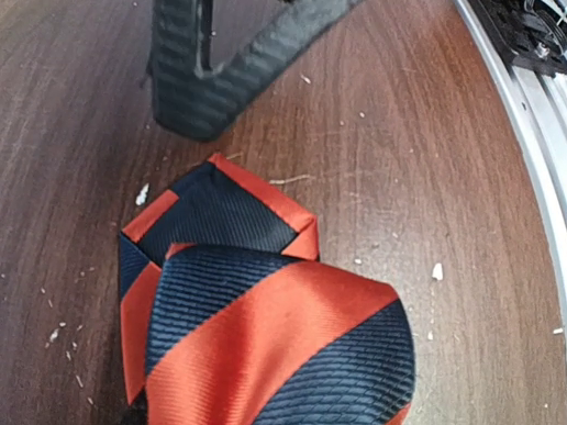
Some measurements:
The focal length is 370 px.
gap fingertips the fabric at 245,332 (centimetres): 4
